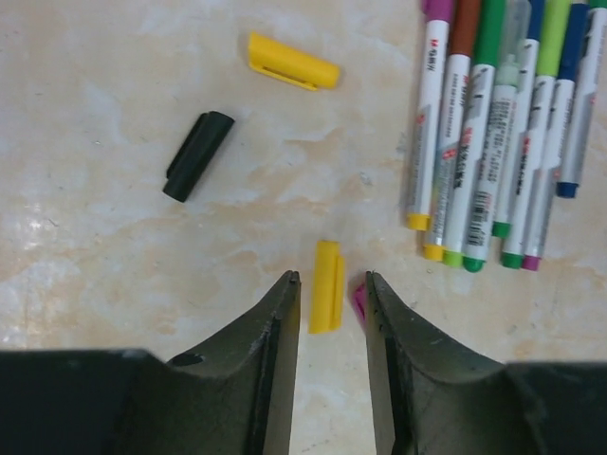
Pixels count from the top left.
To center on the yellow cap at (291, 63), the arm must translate left.
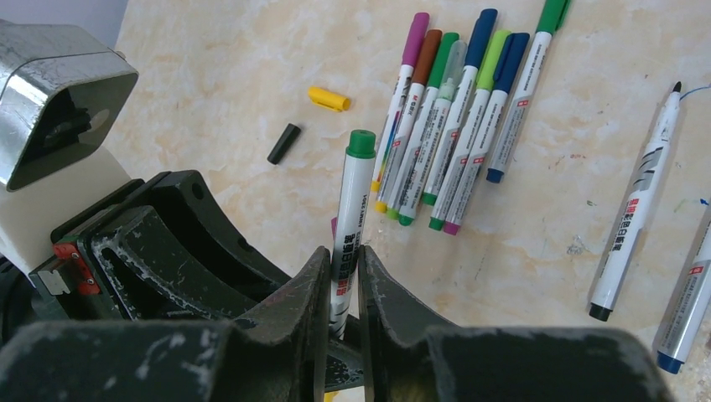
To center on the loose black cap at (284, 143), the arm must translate left.
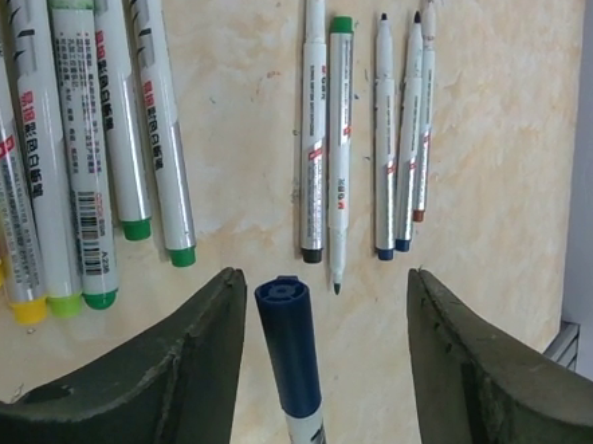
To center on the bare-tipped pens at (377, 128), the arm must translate right.
